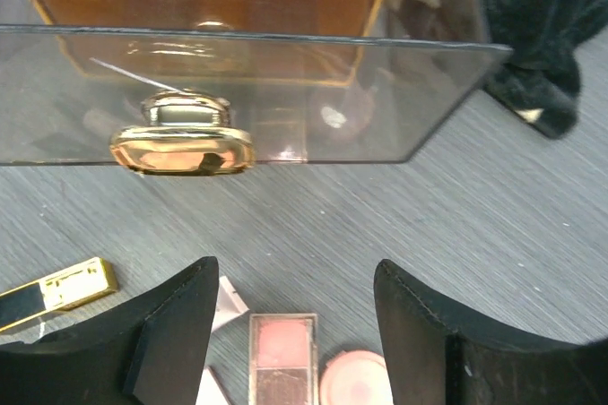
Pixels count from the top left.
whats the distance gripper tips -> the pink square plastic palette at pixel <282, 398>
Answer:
15.0 cm
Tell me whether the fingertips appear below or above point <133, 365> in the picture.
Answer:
above
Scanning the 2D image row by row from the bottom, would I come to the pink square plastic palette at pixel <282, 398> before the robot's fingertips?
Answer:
yes
